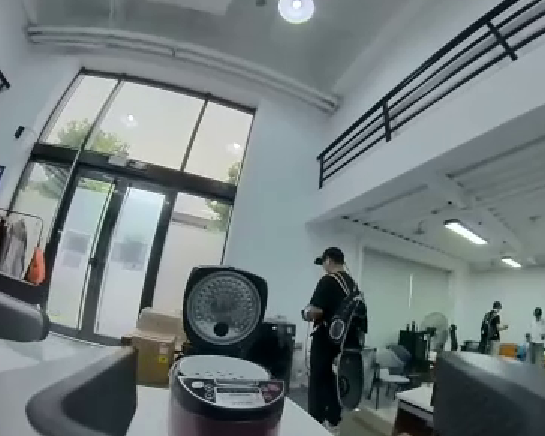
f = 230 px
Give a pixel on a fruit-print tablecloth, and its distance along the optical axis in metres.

I can't spot any fruit-print tablecloth.

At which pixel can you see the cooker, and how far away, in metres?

[225, 418], 0.3m

